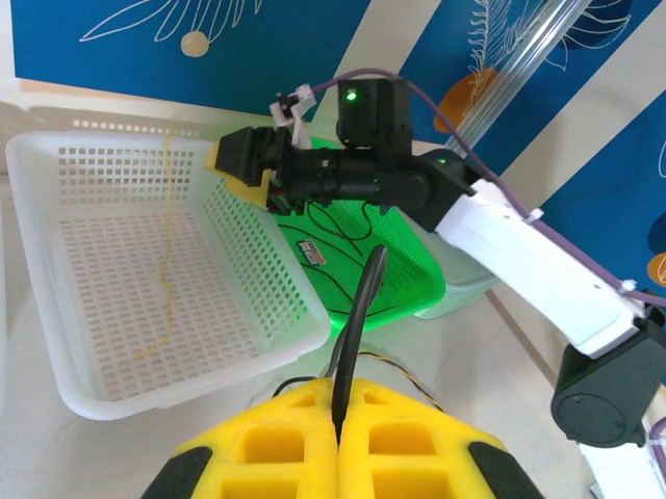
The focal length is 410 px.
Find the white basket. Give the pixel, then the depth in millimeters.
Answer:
(61, 384), 306 millimeters

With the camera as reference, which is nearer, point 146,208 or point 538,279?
point 538,279

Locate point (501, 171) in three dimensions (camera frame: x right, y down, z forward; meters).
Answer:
(0.363, -0.169, 0.885)

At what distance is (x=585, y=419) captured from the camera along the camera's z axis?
35.2cm

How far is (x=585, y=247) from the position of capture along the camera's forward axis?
76.7cm

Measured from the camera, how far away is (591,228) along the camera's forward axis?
0.75 metres

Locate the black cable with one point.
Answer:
[359, 301]

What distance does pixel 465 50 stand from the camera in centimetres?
74.7

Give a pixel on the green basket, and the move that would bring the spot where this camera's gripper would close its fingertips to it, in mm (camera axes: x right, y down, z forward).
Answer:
[407,290], offset (119, 34, 580)

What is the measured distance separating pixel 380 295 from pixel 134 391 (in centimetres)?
39.9

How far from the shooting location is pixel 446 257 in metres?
0.70

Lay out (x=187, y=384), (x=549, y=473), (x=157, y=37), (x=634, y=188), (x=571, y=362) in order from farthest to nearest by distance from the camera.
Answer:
(x=634, y=188) > (x=549, y=473) > (x=157, y=37) > (x=571, y=362) > (x=187, y=384)

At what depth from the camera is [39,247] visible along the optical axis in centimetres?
36.9

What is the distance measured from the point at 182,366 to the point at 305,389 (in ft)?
1.38

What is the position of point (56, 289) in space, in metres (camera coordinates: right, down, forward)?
(-0.301, 0.044, 0.441)

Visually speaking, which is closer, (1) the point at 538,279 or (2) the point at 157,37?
(1) the point at 538,279

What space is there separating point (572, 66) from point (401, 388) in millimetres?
674

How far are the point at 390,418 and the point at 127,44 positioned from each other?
0.57 meters

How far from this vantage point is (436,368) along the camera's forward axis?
2.114ft

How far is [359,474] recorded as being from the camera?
0.187ft
